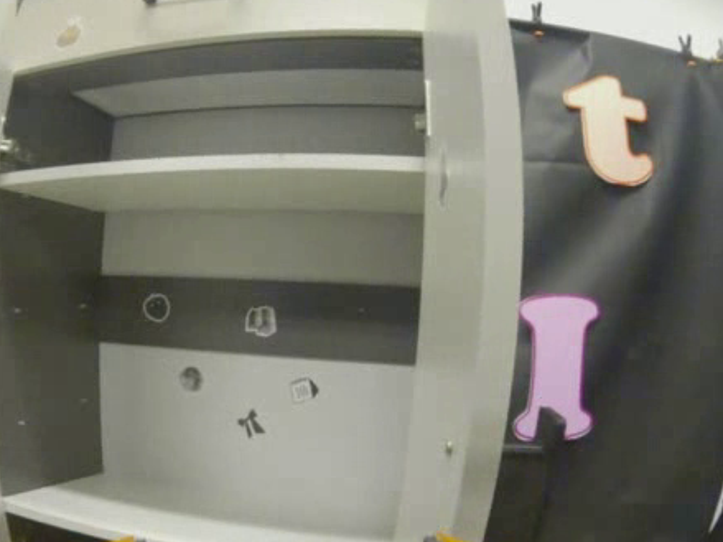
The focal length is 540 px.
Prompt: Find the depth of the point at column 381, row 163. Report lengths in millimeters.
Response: 473 millimeters.

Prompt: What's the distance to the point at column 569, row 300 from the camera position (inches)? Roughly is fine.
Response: 38 inches.

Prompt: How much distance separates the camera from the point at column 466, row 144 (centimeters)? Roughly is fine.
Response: 25 centimeters.

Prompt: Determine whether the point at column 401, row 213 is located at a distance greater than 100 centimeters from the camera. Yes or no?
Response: No.

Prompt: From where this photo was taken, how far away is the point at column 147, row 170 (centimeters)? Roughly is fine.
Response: 47 centimeters.

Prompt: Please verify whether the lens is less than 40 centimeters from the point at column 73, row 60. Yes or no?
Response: No.

